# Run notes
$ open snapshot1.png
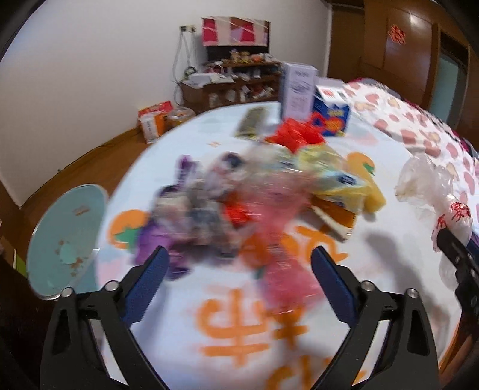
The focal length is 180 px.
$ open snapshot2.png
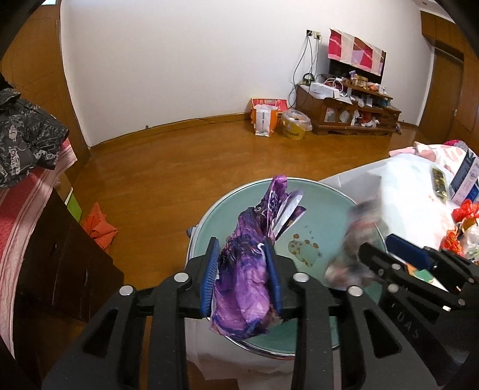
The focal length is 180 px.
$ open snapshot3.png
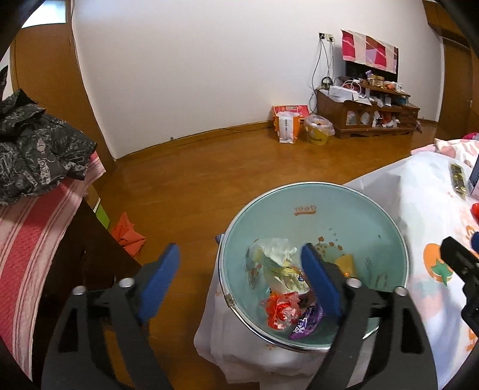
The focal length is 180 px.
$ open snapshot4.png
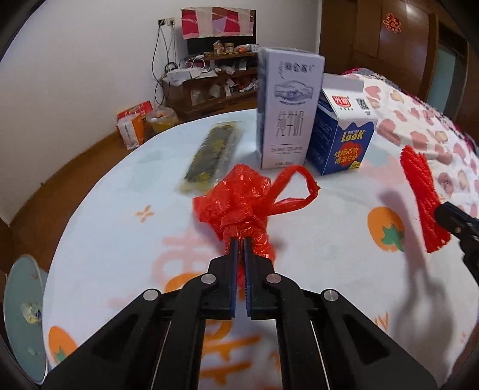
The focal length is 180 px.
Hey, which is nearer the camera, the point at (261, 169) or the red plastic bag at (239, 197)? the red plastic bag at (239, 197)
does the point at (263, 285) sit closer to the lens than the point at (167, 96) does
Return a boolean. true
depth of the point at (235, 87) 170.2cm
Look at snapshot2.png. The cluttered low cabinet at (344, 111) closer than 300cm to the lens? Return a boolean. true
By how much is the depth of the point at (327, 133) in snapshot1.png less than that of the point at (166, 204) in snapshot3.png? 89.1cm
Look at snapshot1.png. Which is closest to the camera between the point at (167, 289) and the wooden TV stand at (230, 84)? the point at (167, 289)
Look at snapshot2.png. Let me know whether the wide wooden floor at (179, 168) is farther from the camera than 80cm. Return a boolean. true
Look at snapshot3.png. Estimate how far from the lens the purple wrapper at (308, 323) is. 22.7cm
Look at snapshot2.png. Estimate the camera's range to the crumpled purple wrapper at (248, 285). 8.0cm
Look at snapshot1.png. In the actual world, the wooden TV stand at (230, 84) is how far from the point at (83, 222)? 179.1cm
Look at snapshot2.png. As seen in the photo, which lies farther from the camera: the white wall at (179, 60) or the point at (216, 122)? the point at (216, 122)
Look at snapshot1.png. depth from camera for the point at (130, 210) 19.4cm
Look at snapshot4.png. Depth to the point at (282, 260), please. 13.8cm
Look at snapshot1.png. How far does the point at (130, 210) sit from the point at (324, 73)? 453.6cm
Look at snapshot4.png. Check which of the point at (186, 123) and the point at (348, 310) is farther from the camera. the point at (186, 123)
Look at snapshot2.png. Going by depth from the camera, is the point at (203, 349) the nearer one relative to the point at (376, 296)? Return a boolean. false
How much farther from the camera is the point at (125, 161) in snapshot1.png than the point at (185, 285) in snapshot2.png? 128.8cm
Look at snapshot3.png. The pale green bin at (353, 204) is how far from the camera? 23.3cm
